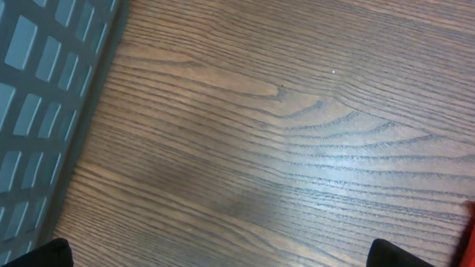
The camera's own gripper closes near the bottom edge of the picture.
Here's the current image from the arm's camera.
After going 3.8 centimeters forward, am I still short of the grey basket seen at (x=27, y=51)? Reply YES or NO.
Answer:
YES
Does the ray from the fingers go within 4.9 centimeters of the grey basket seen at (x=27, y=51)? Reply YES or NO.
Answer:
NO
